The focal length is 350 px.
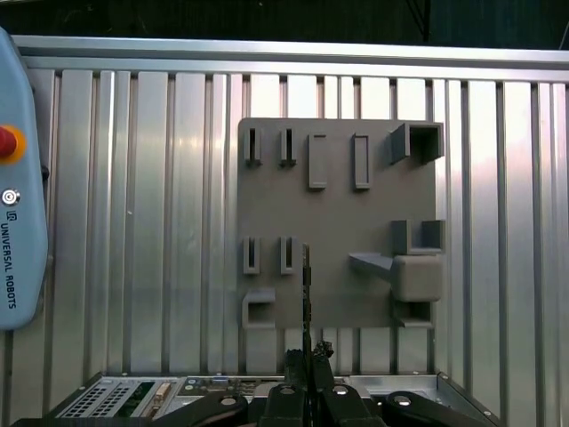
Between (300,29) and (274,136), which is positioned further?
(300,29)

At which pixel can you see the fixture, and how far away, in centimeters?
(338, 214), 36.3 centimeters

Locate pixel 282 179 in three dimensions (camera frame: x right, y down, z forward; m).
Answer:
(-0.001, -0.040, 0.363)

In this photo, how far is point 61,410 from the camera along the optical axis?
0.906 ft

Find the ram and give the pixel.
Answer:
(307, 294)

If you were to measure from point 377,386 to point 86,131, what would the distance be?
397 mm

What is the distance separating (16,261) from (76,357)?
0.112m

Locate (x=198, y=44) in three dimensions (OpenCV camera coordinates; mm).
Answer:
(-89, -184, 371)

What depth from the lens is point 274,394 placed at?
0.354 ft

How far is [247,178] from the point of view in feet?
1.189

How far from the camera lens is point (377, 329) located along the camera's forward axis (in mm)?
367

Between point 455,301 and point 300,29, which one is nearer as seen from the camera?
point 455,301

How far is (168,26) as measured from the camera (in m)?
1.177

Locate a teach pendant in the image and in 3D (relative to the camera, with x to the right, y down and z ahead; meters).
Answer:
(18, 178), at (-0.247, -0.037, 0.325)

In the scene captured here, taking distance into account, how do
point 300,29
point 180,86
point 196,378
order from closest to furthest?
point 196,378 < point 180,86 < point 300,29

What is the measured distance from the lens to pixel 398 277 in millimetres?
228

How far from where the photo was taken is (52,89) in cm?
36.3

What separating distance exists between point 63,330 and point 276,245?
23.4 centimetres

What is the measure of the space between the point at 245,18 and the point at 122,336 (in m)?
1.156

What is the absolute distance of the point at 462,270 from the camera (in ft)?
1.222
